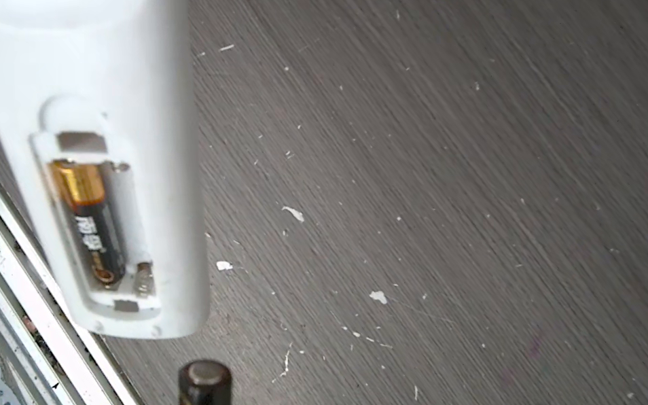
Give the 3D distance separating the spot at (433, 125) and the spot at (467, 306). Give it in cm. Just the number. 10.9
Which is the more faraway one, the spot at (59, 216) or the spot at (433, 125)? spot at (433, 125)
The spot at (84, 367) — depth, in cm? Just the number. 32.4
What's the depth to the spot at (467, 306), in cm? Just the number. 32.0
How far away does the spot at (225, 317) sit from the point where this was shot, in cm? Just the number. 32.1
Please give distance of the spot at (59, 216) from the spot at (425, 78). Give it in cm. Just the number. 24.8
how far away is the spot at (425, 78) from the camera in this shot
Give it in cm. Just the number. 30.8
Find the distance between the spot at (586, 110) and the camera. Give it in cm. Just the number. 31.0
